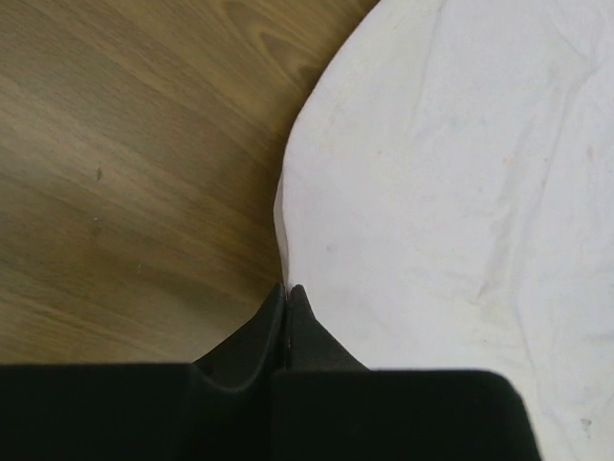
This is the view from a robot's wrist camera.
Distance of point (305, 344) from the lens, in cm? 8.9cm
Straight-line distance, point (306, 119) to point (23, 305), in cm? 16.6cm
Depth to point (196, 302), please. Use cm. 21.4cm
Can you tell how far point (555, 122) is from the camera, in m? 0.322m
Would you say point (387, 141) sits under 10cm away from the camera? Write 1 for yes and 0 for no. 0
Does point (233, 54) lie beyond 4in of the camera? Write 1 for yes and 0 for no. 1
